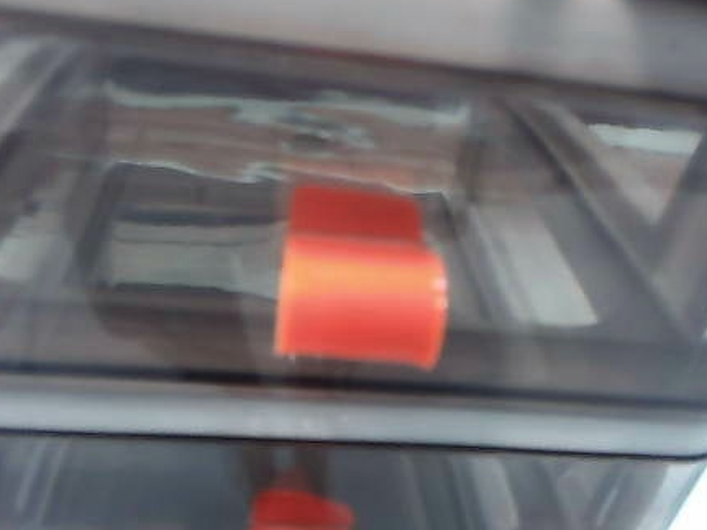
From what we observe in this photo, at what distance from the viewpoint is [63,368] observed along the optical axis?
0.278 ft

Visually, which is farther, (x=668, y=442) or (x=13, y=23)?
(x=668, y=442)

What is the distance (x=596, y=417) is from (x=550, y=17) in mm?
52

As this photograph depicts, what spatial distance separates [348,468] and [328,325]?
0.037 metres

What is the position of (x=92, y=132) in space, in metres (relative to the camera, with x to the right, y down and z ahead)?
(-0.025, -0.013, 0.072)

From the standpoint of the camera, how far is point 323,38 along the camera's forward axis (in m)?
0.067

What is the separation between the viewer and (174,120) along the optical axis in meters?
0.072

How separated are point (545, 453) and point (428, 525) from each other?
0.021 meters

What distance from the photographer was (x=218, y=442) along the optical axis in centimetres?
9.3

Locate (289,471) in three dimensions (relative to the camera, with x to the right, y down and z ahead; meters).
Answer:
(-0.008, 0.027, 0.098)

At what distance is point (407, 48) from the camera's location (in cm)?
6.8

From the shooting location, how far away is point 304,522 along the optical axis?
0.325 feet

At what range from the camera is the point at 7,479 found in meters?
0.095

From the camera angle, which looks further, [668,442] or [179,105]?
[668,442]

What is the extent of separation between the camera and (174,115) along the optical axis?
0.072 meters
